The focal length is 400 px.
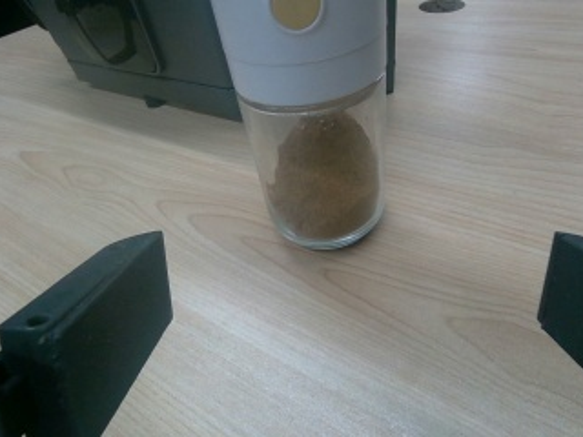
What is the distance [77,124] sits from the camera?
0.333 metres

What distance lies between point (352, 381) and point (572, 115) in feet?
0.702

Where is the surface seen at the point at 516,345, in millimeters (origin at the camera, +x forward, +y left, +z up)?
(136, -81, -45)

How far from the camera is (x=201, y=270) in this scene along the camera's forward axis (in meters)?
0.190

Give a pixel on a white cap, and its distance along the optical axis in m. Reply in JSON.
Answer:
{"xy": [305, 64], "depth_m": 0.118}

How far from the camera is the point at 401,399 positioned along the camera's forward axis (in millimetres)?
130

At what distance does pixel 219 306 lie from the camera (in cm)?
17.3

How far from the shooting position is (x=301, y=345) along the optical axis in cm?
15.2

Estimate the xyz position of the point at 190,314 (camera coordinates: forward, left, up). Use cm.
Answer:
(17.2, 4.3, -4.1)

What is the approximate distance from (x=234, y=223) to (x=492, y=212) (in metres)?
0.130

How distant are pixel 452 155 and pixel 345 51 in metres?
0.130

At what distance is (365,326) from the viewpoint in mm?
153

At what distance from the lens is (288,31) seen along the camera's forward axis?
112 mm

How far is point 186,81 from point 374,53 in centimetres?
19.7

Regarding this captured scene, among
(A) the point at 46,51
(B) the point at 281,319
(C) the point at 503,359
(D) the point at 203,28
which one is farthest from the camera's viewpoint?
(A) the point at 46,51

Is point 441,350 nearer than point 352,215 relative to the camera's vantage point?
Yes

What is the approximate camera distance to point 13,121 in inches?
14.02

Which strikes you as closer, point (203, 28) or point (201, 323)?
point (201, 323)
